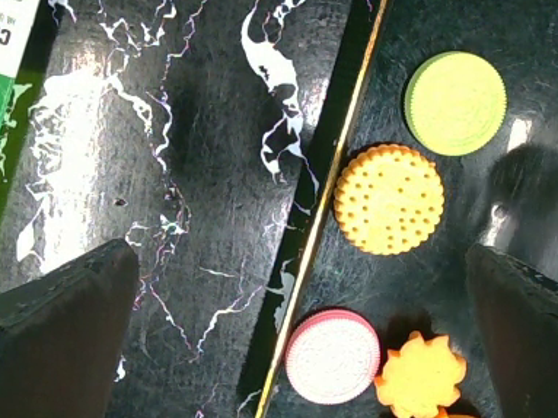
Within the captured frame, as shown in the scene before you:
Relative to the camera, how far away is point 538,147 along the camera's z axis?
25.7cm

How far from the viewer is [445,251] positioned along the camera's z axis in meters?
0.264

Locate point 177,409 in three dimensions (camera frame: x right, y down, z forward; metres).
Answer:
(-0.047, 0.094, 0.273)

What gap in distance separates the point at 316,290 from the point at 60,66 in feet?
0.473

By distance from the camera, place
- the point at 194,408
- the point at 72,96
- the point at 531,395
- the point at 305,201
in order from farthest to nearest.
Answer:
the point at 194,408, the point at 305,201, the point at 72,96, the point at 531,395

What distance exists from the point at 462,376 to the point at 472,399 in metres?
0.031

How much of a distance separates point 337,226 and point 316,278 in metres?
0.026

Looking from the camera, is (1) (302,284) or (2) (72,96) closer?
(2) (72,96)

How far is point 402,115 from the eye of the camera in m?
0.246

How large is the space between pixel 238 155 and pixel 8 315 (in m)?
0.157

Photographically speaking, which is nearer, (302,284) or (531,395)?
(531,395)

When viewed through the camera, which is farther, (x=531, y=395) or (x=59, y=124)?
(x=59, y=124)

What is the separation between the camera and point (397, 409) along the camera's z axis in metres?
0.266

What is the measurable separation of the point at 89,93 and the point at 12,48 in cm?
3.5

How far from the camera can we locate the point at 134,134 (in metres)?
0.237

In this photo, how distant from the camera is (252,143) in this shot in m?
0.243

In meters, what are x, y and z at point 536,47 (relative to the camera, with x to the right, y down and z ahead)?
(0.116, -0.073, 0.245)

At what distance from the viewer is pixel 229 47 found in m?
0.232

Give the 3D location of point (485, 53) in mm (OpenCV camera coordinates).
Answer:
(91, -69, 243)

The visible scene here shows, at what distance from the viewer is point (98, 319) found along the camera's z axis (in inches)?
4.88

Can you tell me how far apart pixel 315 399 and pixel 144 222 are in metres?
0.113

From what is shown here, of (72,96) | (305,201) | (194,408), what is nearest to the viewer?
(72,96)

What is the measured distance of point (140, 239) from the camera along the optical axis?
0.249 m
